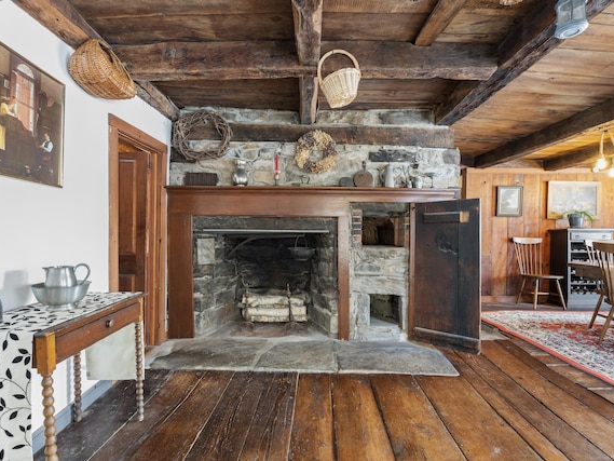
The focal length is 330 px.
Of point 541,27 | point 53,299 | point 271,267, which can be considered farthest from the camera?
point 271,267

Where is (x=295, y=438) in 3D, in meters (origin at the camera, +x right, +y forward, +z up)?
(-0.06, 1.71, -1.09)

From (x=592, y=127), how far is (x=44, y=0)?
430cm

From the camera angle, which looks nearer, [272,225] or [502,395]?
[502,395]

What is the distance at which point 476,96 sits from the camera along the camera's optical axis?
2621mm

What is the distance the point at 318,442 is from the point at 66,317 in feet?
4.36

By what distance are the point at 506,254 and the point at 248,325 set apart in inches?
163

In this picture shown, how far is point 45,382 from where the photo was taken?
1235 millimetres

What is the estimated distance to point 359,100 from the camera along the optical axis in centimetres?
307

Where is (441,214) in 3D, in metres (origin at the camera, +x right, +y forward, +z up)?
(1.23, 2.97, 0.15)

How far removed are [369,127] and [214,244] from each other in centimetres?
197

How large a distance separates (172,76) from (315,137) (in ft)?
4.46

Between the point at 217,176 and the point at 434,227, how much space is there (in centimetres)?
213

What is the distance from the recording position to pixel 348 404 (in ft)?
6.71

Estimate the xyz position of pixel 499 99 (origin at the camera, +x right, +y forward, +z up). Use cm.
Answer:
(178, 302, 121)

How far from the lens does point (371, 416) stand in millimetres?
1916

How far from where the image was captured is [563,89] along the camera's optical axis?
9.03ft

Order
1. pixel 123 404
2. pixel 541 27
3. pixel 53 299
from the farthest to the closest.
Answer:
pixel 123 404 > pixel 541 27 > pixel 53 299

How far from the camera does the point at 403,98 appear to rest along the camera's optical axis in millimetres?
3028

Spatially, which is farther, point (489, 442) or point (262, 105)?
point (262, 105)

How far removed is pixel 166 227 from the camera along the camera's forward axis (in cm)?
313

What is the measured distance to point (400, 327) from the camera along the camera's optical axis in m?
3.23
